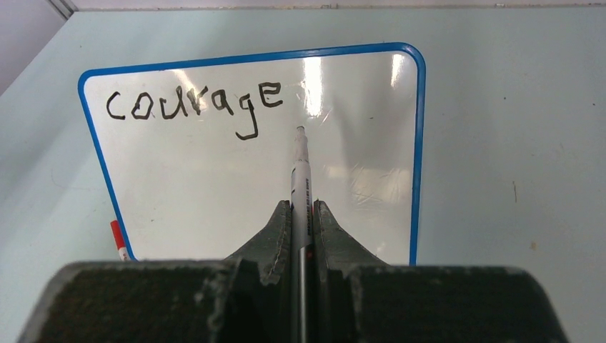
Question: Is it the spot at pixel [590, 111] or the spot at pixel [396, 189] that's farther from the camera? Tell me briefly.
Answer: Looks like the spot at pixel [590, 111].

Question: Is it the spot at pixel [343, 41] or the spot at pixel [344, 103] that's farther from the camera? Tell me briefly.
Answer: Looks like the spot at pixel [343, 41].

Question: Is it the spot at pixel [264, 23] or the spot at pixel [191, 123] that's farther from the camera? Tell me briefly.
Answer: Looks like the spot at pixel [264, 23].

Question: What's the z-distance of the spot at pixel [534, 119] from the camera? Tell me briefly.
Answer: Somewhere near 36.6 cm.

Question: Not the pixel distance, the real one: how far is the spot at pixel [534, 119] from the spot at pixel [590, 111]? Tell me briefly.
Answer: Best guess: 6.2 cm.

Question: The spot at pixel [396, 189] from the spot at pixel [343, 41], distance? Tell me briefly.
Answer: Roughly 32.4 cm.

